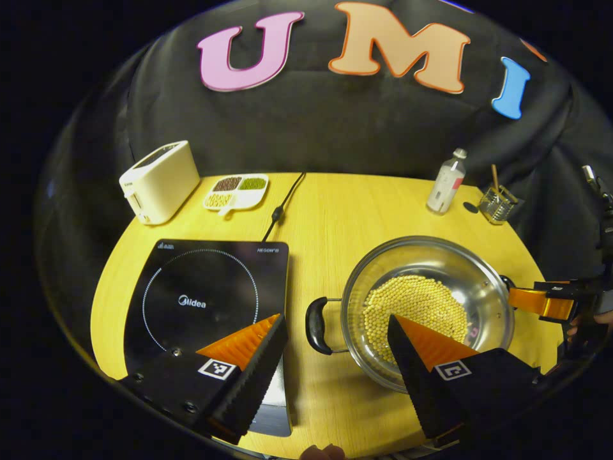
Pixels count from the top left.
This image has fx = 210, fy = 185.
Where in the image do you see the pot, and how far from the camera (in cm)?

[427, 306], 25.2 cm

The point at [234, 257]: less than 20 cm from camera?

no

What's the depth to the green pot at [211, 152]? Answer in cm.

not visible

